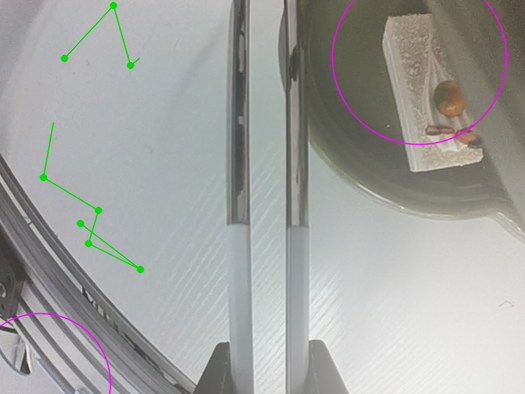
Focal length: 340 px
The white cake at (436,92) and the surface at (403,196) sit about 5 centimetres from each other.
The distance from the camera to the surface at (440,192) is 15 centimetres.
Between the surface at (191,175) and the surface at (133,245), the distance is 6 centimetres.
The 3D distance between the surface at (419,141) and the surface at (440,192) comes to 4 centimetres.
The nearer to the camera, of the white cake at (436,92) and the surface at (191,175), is the white cake at (436,92).
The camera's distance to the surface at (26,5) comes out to 25 centimetres.
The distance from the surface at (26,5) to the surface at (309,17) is 29 centimetres.
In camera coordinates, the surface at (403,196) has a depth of 15 centimetres.
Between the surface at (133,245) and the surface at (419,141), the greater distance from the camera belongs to the surface at (133,245).
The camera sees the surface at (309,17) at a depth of 16 centimetres.
